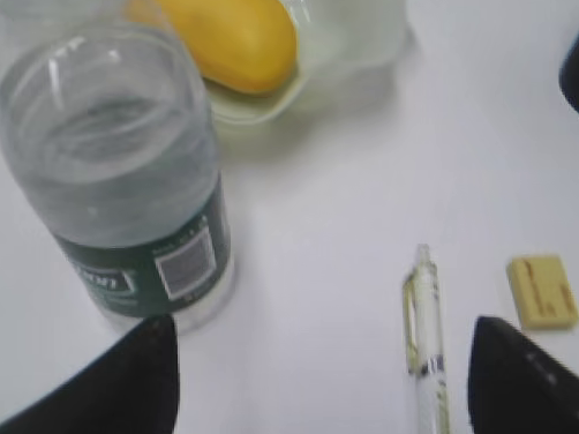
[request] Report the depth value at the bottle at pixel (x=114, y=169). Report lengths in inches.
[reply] 6.0 inches.
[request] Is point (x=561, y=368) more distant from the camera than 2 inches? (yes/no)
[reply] Yes.
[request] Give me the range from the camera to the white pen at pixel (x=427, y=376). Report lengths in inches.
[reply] 8.6 inches.
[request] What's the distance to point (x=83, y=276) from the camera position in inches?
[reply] 7.8 inches.
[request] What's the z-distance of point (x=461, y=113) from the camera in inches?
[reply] 12.1 inches.
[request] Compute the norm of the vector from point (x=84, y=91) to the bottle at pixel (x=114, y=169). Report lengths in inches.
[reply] 0.8 inches.
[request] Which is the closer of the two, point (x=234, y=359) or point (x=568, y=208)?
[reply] Point (x=234, y=359).
